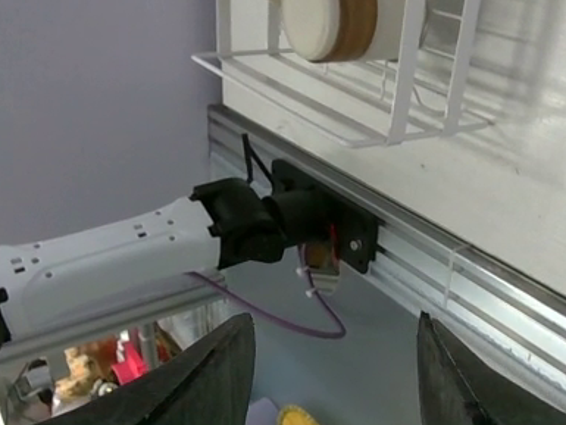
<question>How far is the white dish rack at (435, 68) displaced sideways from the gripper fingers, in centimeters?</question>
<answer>7.2 to the right</answer>
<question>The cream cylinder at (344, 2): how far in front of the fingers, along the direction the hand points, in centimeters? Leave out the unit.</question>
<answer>28.7</answer>
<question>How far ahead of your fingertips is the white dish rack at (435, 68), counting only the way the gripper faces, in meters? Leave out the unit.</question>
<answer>0.352</answer>
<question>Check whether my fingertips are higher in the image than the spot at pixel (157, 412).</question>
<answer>yes</answer>
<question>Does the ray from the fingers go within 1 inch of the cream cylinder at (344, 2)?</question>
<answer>no</answer>
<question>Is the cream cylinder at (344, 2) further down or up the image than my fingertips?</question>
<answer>up</answer>
